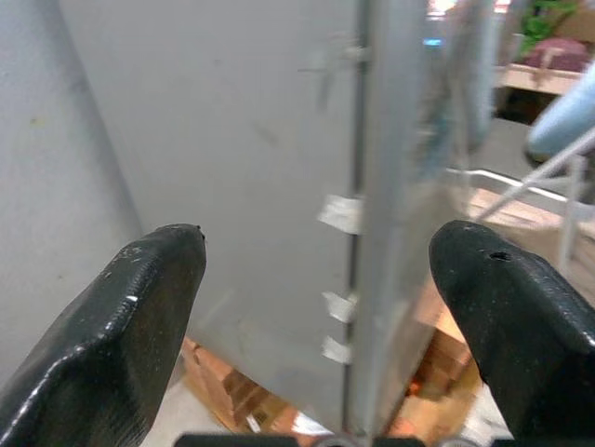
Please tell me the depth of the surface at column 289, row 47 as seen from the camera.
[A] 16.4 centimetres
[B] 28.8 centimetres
[B]
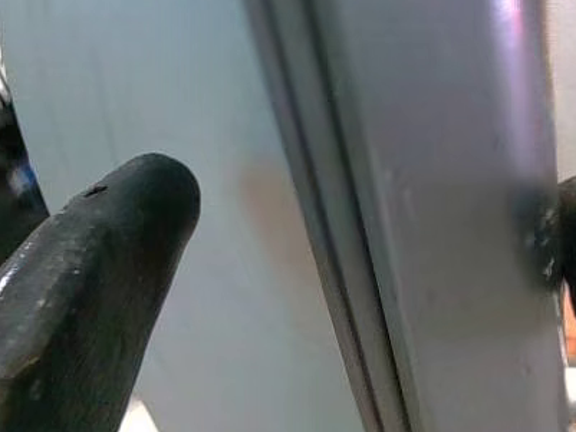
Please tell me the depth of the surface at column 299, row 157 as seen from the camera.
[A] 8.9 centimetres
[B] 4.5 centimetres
[A]
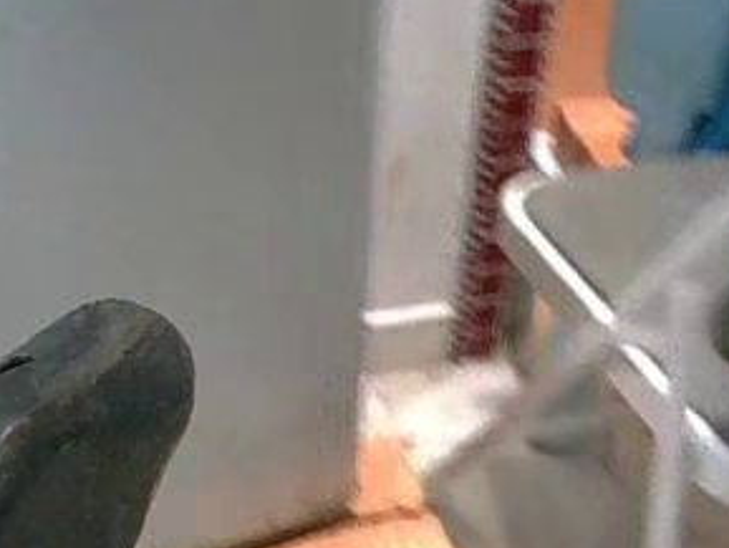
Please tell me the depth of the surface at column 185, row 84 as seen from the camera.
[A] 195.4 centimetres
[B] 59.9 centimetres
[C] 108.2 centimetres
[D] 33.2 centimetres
[B]
